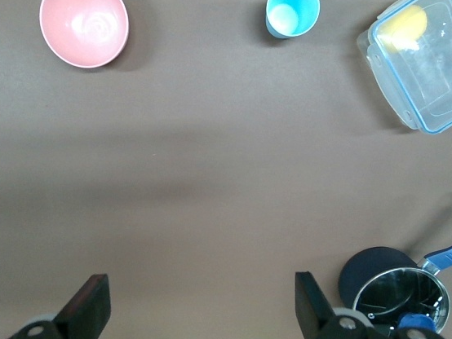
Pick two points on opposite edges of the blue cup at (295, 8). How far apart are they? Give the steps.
Physical size ≈ 8.3 cm
Edges: (266, 8), (319, 8)
Apparent size = 319 - 266 = 53 px
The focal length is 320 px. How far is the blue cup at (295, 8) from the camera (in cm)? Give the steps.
Distance = focal length · physical size / apparent size = 320 · 8.3 / 53 = 50.1 cm
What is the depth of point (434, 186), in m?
0.588
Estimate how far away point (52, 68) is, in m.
0.541
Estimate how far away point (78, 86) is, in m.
0.548
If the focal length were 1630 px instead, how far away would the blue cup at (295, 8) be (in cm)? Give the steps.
Distance = focal length · physical size / apparent size = 1630 · 8.3 / 53 = 255.3 cm
